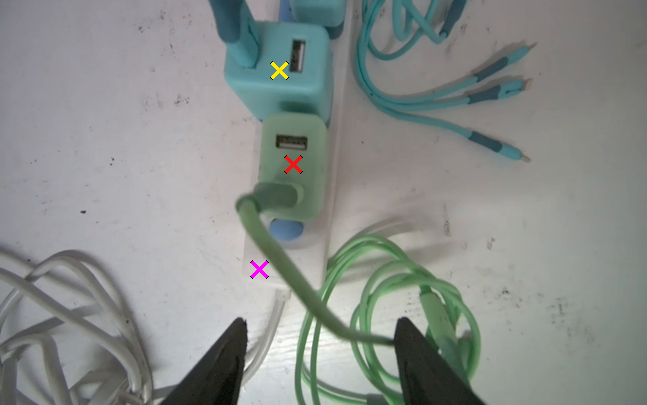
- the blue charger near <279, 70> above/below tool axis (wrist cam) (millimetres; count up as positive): +89
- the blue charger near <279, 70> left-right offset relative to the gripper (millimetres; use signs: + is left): +15
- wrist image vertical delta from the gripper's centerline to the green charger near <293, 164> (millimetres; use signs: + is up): +59
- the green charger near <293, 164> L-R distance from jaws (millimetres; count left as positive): +10
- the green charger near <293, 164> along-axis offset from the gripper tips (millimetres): 24
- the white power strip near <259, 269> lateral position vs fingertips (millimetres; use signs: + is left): +37
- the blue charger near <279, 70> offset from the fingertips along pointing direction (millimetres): 36
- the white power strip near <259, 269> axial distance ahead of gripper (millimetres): 44
